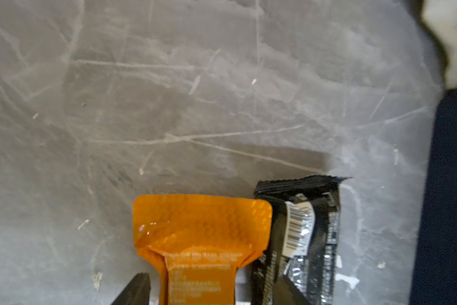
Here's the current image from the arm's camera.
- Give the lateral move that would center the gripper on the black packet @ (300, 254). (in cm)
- 4.6cm to the right.
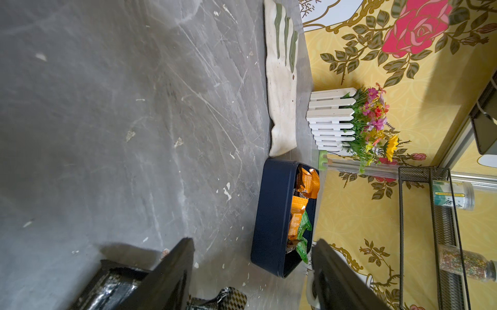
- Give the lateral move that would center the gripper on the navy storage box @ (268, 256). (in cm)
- 3.1cm to the right.
